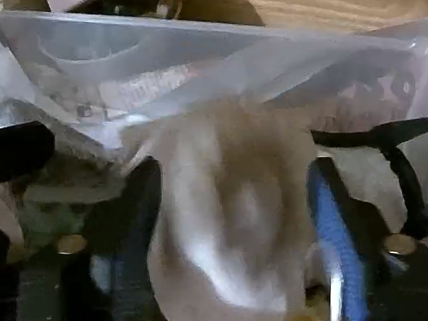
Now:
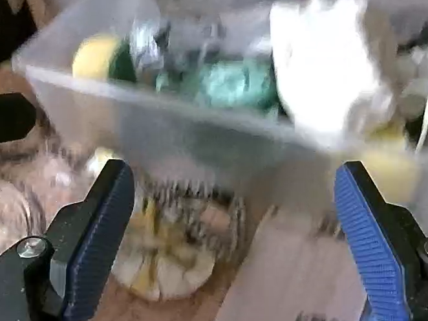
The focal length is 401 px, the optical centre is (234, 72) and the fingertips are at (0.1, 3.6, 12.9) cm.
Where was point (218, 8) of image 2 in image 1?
[97, 79]
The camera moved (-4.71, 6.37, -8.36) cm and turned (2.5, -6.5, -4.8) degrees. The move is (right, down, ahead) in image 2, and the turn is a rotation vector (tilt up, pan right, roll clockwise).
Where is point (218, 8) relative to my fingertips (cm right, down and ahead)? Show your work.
In image 1: (97, 79)
Lens distortion: small
Without the rotation = (97, 79) rotated by (-2.5, 6.5, 4.8) degrees = (145, 87)
Disparity in y = 87 - 8 = 79 px
Pixels from centre = 87 - 72 = 15 px
Depth = (focal length * move down - pixels from centre * move ahead) / disparity = (401 * 6.37 - 15 * (-8.36)) / 79 = (2554.37 - (-125.4)) / 79 = 2679.77 / 79 = 33.9 cm
Right of the camera = (x - centre x) * depth / focal length = (218 - 234) * 33.9 / 401 = -1.4 cm
Down from the camera = (y - centre y) * depth / focal length = (8 - 72) * 33.9 / 401 = -5.4 cm
Offset = (right, down, depth) - fingertips = (-1.4, -5.4, 33.9) - (0.1, 3.6, 12.9) = (-1.5, -9.0, 21.0) cm
Between the fingers? no
